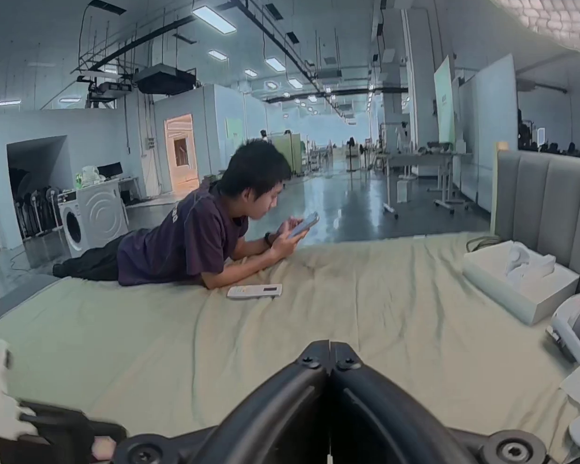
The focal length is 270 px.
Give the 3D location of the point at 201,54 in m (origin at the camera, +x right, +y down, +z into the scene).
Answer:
(-2.682, -4.997, 6.369)

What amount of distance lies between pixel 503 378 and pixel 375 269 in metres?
0.52

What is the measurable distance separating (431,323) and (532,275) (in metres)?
0.30

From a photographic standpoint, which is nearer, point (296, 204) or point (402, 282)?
point (402, 282)

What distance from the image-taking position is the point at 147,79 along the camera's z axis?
5.62 m

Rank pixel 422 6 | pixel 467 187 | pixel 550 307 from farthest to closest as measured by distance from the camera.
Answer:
1. pixel 422 6
2. pixel 467 187
3. pixel 550 307

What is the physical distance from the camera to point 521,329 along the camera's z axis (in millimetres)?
402

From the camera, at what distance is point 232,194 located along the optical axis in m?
0.85

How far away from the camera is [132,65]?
18.502ft

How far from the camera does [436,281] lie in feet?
2.19

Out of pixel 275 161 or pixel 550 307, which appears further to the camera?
pixel 275 161

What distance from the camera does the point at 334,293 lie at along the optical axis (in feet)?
2.31

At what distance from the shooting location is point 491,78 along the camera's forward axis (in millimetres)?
2103

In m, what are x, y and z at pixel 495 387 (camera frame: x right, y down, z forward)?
(0.333, 0.265, 0.306)

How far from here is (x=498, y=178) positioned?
0.83 meters

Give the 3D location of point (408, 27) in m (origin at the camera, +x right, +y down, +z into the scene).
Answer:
(2.479, -4.633, 4.453)

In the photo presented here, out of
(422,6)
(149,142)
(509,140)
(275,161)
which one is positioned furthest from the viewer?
(149,142)

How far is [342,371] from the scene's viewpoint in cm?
7.9

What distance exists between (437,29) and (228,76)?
5.82 meters

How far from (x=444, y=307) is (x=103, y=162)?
27.658 feet

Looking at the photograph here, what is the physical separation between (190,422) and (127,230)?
2987 mm

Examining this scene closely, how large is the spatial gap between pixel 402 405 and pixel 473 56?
24.000ft

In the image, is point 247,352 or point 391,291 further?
point 391,291
